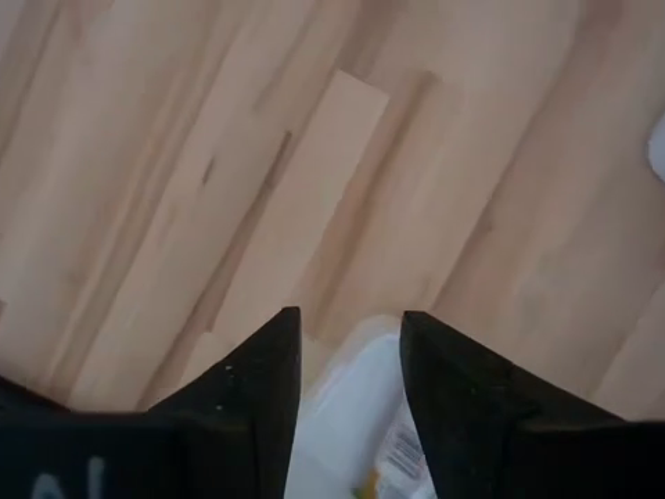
The distance between the lens and the spot at [306, 191] is 31.1 cm.
From the lens, the spot at [94, 92] is about 29.8 cm away.
The spot at [135, 316] has a depth from the camera of 31.6 cm.
In the real scene, the spot at [243, 92] and the spot at [94, 92] are separated by 10.1 cm, point to point.
Measured from the camera, the spot at [243, 92] is 30.2 cm away.
Measured in 3D, the distance from the spot at [135, 316] to the spot at [247, 330] is 8.1 cm.
